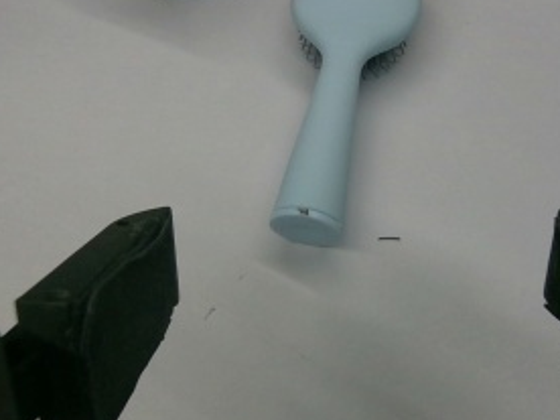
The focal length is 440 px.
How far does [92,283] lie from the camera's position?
0.221 feet

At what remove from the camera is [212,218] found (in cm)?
20.7

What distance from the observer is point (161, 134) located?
23.7 cm

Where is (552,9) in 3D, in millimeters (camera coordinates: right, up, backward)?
(180, 132, -270)

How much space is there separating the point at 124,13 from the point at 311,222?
215mm

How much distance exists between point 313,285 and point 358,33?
0.416 feet

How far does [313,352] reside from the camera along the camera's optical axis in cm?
17.0

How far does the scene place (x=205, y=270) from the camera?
193 millimetres

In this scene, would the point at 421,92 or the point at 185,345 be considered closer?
the point at 185,345

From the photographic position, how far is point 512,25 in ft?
0.87

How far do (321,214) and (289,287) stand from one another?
3.6 cm

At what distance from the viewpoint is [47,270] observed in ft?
0.65

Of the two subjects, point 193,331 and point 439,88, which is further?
point 439,88

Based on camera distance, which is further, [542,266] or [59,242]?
[59,242]

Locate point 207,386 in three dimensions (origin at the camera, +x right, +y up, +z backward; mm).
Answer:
(-26, -65, -167)

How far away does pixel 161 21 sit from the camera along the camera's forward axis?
0.29 meters

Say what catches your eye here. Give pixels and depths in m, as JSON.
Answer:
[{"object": "light blue hairbrush", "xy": [350, 49], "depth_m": 0.214}]

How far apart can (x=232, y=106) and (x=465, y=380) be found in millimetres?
175
